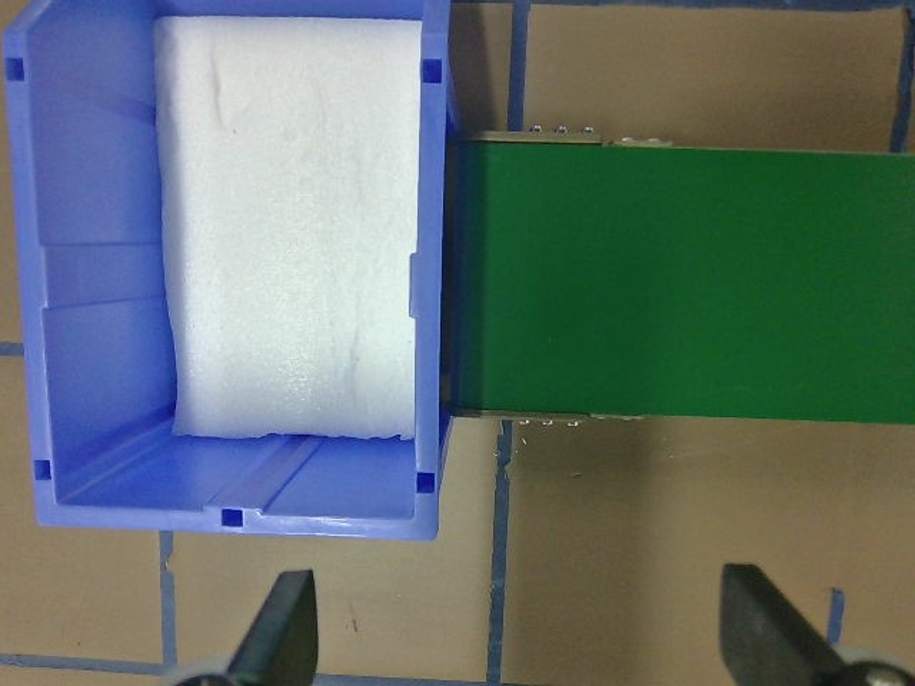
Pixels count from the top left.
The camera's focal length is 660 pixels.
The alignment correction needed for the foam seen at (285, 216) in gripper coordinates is 12 centimetres left and 11 centimetres up.
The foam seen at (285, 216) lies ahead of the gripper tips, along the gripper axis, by 26 centimetres.
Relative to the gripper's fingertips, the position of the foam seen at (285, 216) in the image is higher.
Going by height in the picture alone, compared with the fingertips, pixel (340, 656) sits lower.
